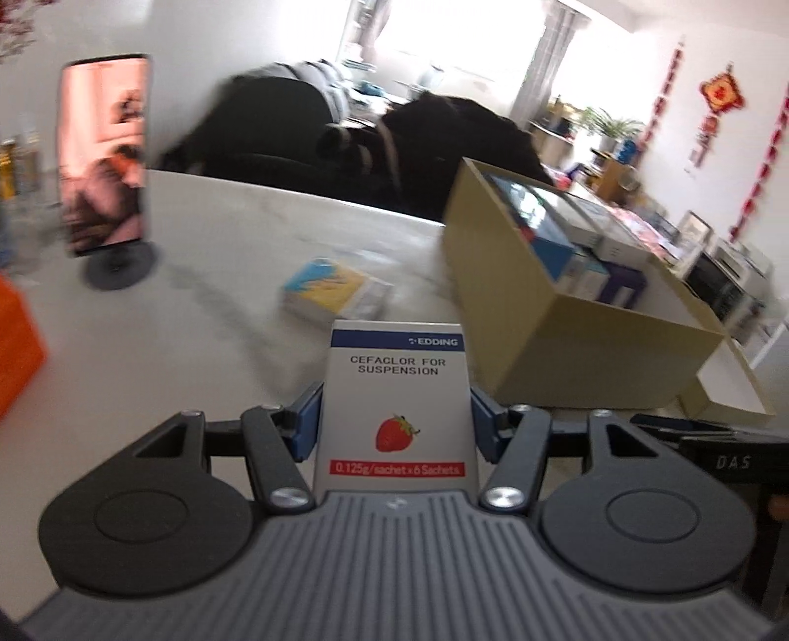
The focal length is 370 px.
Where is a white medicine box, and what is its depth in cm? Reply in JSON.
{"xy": [397, 394], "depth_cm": 12.4}
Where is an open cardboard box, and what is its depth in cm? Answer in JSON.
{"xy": [582, 345], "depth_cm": 23.9}
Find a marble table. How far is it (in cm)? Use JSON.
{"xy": [236, 275], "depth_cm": 32.6}
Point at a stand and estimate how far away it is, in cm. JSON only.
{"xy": [120, 268], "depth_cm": 27.8}
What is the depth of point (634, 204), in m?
2.72
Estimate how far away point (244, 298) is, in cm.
30.5
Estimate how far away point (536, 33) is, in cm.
349.1
